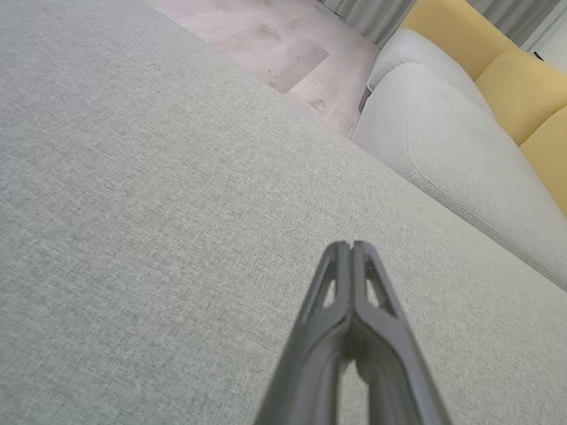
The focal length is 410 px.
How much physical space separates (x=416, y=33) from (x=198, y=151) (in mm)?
2729

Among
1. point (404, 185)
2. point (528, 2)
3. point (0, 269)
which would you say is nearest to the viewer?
point (0, 269)

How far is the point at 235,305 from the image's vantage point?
7.87 inches

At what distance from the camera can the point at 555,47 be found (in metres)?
2.541

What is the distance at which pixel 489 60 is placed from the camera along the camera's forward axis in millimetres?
2502

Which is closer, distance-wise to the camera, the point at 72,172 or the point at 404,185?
the point at 72,172

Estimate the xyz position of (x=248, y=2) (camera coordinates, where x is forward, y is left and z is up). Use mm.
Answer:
(2126, 173, 1056)

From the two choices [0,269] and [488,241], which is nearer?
[0,269]

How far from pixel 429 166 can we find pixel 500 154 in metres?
0.413

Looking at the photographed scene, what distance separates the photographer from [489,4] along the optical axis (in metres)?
3.112

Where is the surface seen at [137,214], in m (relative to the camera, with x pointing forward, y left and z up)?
(0.212, 0.070, -0.001)

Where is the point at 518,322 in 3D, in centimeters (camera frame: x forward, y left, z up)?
(31.9, -19.7, -9.4)

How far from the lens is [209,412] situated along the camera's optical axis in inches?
6.41

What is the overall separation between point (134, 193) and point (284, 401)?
179 mm

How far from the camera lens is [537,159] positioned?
1.374m

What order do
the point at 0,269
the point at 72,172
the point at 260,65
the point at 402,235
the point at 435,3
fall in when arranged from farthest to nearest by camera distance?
1. the point at 435,3
2. the point at 260,65
3. the point at 402,235
4. the point at 72,172
5. the point at 0,269

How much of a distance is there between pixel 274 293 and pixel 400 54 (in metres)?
1.728

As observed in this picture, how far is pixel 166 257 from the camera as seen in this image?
202 mm

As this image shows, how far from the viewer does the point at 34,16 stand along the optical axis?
1.001 ft

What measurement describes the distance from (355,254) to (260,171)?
0.662 feet

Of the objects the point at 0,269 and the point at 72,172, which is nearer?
the point at 0,269

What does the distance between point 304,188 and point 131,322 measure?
16.3 cm

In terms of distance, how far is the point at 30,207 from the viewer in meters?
0.189
